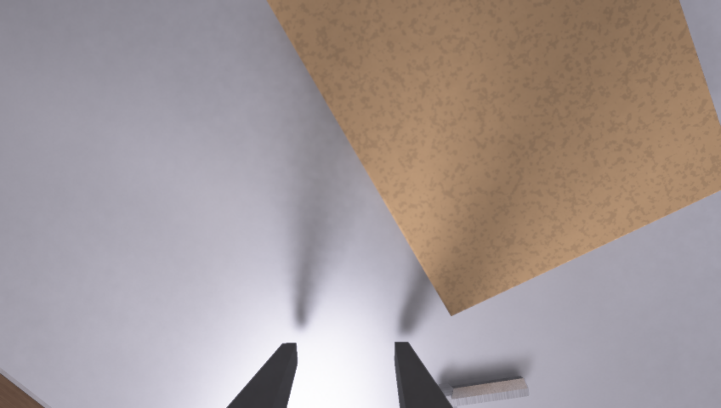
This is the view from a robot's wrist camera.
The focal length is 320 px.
**Question:** What's the depth of the point at (126, 315) in this frame (cm)? Roughly is fine. Write numbers in words.
**Answer:** Sixteen centimetres

**Question:** Looking at this photo, is the hex key seen at (485, 391) or the box seen at (513, 124) farther from where the picture was taken?
**Answer:** The hex key

**Question:** does the point at (36, 169) sit closer to the lens than the point at (4, 346) does
Yes or no?
**Answer:** Yes

**Question:** Tell me which of the point at (138, 65) and the point at (223, 339) sits nearer to the lens.
**Answer:** The point at (138, 65)

